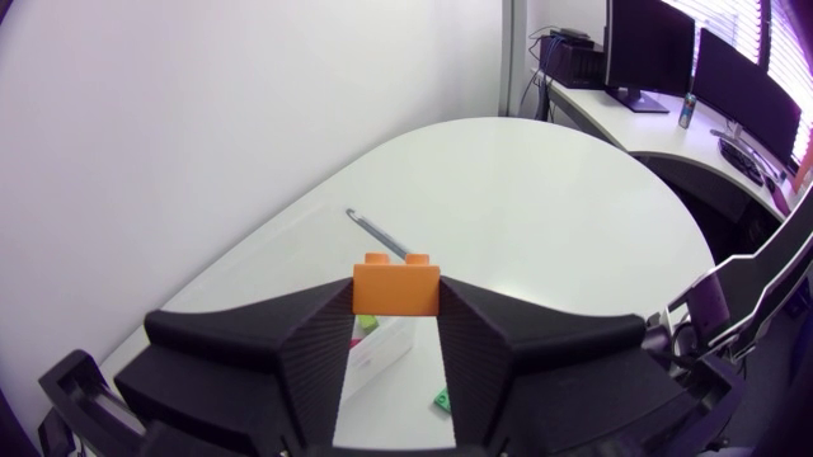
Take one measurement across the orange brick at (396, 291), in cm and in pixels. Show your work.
True span ~ 1.8 cm
Edge pixels: (396, 264), (396, 315)
Span in the image = 315 - 264 = 51 px
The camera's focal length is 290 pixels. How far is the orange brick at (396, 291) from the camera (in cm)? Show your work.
Distance from the camera = focal length * true span / span in the image = 290 * 1.8 / 51 = 10.2 cm
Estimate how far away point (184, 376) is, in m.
0.034
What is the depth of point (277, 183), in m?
0.615
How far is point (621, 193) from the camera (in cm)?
54.4
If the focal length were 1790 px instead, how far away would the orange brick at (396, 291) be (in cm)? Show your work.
Distance from the camera = focal length * true span / span in the image = 1790 * 1.8 / 51 = 63.2 cm
